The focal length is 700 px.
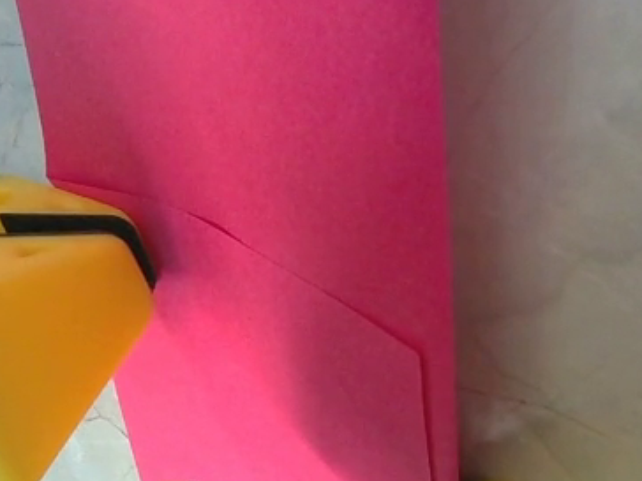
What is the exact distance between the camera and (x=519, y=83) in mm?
66

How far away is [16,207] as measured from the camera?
0.117 metres

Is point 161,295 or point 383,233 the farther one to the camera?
point 161,295

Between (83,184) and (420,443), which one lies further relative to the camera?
(83,184)

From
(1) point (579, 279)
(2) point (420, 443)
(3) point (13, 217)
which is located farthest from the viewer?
(3) point (13, 217)

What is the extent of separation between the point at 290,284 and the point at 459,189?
1.21 inches

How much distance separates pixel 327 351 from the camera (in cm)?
9.6

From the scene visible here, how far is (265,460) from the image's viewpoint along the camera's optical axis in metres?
0.120

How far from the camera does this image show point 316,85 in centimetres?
7.9

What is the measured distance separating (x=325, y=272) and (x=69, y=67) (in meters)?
0.059

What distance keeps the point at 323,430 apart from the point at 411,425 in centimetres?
1.9

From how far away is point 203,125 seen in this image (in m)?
0.096

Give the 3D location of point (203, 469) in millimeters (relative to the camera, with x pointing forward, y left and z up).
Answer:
(138, 24, -46)

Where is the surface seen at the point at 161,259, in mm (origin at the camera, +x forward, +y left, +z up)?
(118, 27, -3)

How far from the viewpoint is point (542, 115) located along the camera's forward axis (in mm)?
65

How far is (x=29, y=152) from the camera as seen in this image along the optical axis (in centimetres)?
13.8

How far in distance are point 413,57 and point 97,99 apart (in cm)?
6.2

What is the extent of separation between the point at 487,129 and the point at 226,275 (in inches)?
1.99

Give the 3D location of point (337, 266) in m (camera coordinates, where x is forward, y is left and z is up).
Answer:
(0.088, -0.002, -0.003)

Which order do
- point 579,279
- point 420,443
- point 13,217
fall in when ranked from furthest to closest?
point 13,217
point 420,443
point 579,279

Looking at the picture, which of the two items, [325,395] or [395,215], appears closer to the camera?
[395,215]

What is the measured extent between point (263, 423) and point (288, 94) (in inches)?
2.30

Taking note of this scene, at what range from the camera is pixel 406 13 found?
0.069 m
